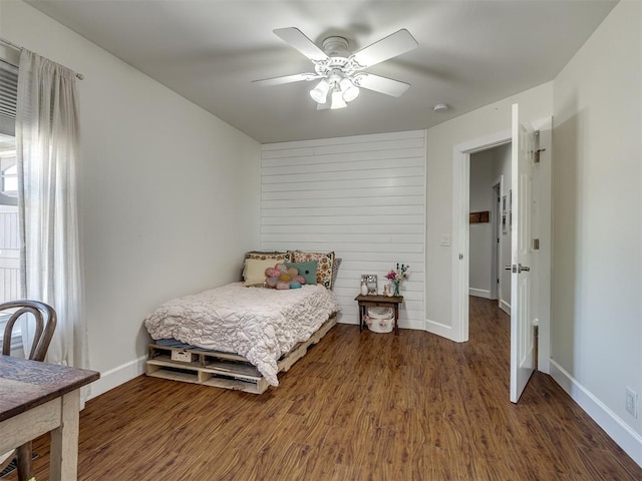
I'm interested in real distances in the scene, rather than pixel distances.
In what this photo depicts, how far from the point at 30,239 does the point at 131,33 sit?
145cm

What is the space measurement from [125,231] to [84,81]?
42.1 inches

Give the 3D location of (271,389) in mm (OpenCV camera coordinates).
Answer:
(-381, 1143, 2506)

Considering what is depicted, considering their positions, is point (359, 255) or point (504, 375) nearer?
point (504, 375)

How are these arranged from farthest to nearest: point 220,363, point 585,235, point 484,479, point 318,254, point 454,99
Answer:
point 318,254
point 454,99
point 220,363
point 585,235
point 484,479

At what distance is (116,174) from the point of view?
247 centimetres

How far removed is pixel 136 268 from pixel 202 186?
1.13m

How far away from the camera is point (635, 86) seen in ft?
5.69

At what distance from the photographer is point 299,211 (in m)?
4.59

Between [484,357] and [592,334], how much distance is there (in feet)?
3.89

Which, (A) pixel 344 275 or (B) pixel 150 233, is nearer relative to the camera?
(B) pixel 150 233

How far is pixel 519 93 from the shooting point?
2.95m

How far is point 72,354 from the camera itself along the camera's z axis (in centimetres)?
202

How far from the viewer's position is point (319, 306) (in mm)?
3582

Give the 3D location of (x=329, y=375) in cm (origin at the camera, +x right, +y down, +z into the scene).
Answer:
(7, 114, 276)

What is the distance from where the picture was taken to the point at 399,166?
13.7 feet

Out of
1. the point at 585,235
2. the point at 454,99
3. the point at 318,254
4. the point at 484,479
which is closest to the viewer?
the point at 484,479

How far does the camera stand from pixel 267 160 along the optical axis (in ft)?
15.4

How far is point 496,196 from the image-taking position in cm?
597

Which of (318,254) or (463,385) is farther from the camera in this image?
(318,254)

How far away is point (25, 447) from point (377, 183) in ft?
12.7

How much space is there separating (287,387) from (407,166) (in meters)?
2.96

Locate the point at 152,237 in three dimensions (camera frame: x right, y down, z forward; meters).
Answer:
(-1.44, -0.02, 2.81)
